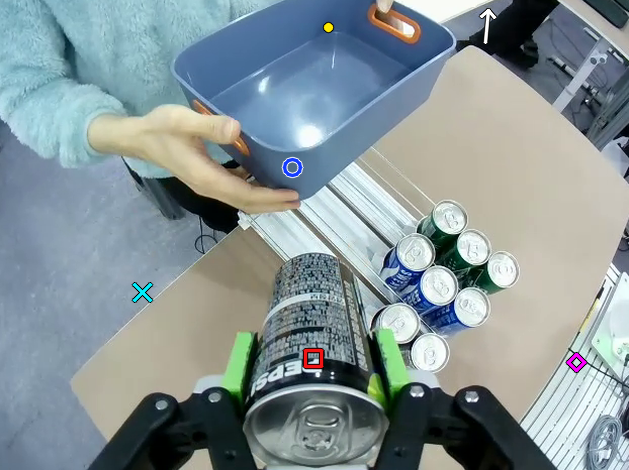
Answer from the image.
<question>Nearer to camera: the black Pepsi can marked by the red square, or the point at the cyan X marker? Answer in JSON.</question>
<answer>{"result": "black Pepsi can marked by the red square"}</answer>
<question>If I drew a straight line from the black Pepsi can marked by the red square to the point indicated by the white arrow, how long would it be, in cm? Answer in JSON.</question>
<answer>{"result_cm": 315.7}</answer>
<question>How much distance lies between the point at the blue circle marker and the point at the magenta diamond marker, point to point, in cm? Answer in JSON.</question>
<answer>{"result_cm": 81.2}</answer>
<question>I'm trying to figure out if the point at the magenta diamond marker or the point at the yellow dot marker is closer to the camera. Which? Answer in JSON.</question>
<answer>{"result": "point at the yellow dot marker"}</answer>
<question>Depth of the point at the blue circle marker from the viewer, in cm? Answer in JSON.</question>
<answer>{"result_cm": 31.7}</answer>
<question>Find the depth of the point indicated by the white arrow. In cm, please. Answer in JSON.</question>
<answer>{"result_cm": 227.5}</answer>
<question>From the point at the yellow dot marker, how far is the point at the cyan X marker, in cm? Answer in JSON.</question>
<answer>{"result_cm": 136.4}</answer>
